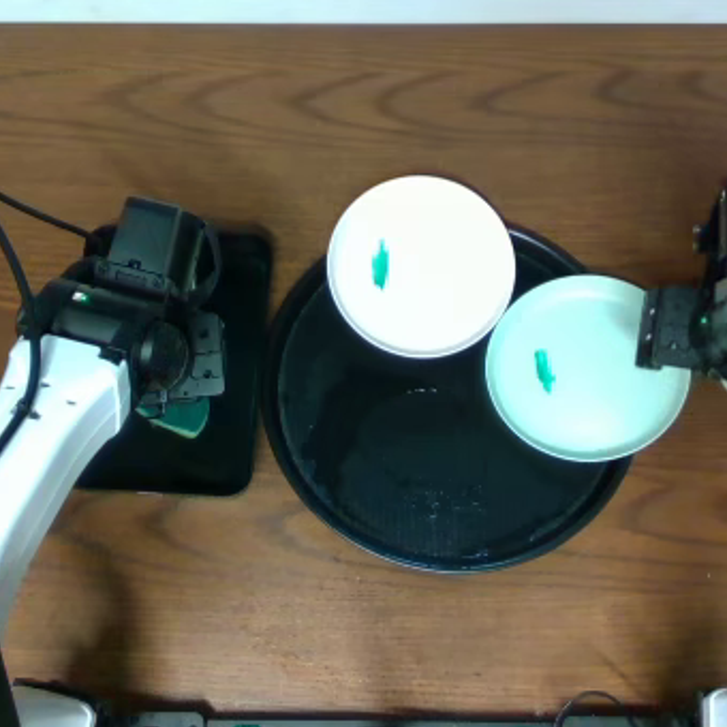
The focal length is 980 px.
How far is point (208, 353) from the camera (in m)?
0.748
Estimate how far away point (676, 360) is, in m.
0.767
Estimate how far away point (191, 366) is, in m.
0.746
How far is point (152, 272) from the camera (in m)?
0.629
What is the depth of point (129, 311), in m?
0.573
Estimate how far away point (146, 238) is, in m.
0.631
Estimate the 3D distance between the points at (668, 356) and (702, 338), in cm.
3.5
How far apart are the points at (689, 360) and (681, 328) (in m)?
0.026
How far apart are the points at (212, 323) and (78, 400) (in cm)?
23.8
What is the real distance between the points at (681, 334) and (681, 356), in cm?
1.7
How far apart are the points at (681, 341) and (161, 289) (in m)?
0.412
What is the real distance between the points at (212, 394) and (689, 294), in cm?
38.3
